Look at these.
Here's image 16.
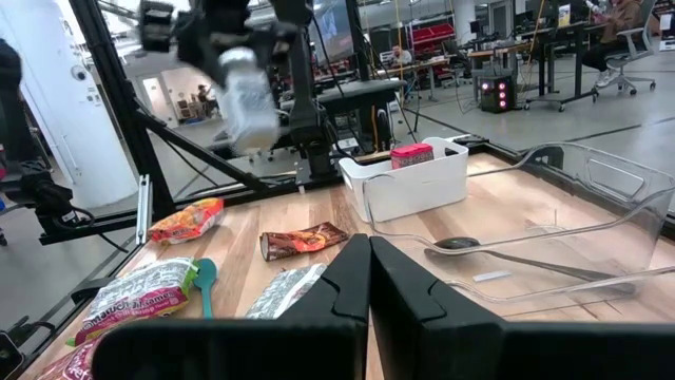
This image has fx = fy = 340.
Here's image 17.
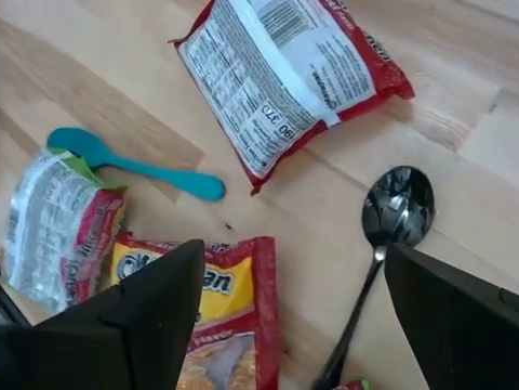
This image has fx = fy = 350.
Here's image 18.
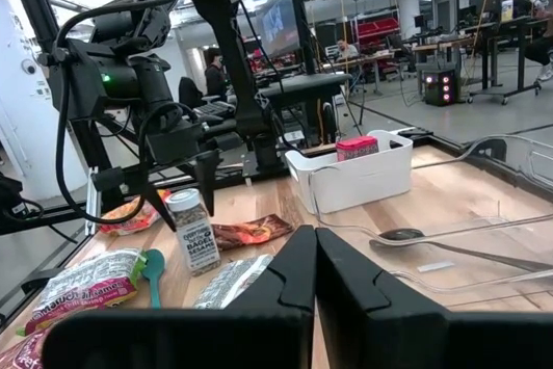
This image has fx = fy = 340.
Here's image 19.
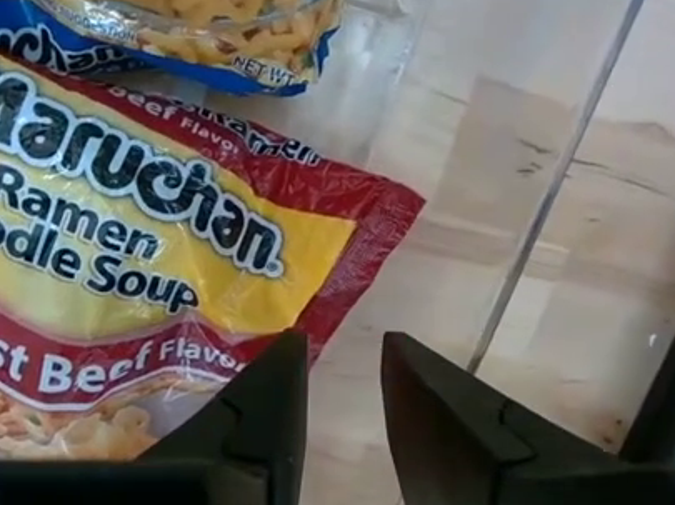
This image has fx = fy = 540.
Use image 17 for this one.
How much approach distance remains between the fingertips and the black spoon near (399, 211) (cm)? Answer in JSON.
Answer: {"answer_cm": 8.6}
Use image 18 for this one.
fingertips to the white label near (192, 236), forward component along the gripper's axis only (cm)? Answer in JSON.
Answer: {"answer_cm": 28.1}
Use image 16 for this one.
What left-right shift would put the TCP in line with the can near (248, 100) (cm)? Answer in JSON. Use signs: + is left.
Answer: {"left_cm": 10.6}
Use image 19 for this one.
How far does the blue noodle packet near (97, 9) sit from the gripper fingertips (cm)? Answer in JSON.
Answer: {"answer_cm": 8.7}
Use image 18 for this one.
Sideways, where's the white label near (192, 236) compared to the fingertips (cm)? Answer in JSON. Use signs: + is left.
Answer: {"left_cm": 12.7}
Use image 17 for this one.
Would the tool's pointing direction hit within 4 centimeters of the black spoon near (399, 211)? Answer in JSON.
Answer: {"answer": false}
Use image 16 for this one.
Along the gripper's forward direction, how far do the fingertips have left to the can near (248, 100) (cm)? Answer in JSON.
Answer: {"answer_cm": 27.7}
